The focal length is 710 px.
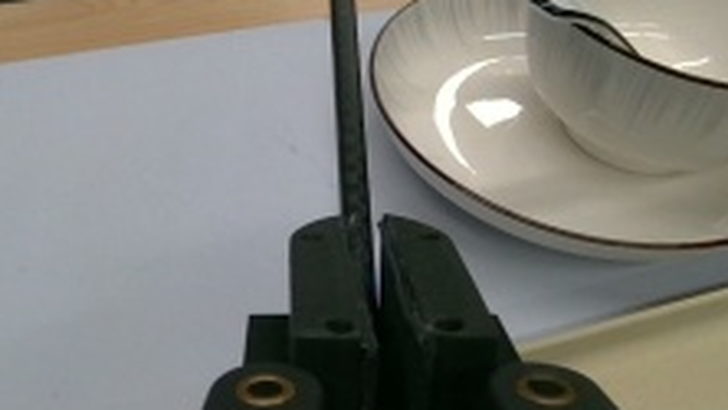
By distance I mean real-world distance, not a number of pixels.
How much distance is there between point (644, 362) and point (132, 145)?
8.38 inches

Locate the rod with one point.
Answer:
(349, 73)

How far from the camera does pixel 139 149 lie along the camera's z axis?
296 millimetres

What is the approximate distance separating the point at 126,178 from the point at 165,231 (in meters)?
0.035

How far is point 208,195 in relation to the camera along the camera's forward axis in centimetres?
28.0

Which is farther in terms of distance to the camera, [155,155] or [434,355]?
[155,155]

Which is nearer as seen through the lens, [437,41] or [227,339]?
[227,339]

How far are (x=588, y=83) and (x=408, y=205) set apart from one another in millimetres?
80

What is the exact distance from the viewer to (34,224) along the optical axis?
25.9 cm

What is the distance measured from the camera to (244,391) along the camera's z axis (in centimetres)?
6.7

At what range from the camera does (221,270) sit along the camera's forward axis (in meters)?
0.254

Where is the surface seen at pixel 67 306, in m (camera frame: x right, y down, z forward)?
(-0.102, 0.035, 0.235)

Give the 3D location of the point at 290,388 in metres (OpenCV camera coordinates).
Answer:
(-0.007, 0.018, 0.068)

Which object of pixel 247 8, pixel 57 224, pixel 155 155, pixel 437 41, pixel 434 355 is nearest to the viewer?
pixel 434 355

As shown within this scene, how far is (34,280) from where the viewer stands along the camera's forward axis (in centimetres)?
24.1

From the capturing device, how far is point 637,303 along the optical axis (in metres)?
0.264

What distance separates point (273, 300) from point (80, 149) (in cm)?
11.5

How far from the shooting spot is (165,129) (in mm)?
306
